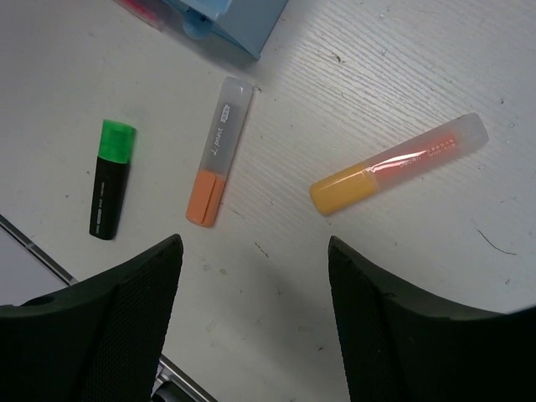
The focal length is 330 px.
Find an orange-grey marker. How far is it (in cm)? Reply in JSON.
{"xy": [218, 155], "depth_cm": 25.2}
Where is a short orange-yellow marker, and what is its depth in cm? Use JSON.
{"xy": [398, 165], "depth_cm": 21.6}
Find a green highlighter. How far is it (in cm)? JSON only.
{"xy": [110, 180], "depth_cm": 28.0}
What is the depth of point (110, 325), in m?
0.083
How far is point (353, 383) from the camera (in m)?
0.104
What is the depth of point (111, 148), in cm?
27.3
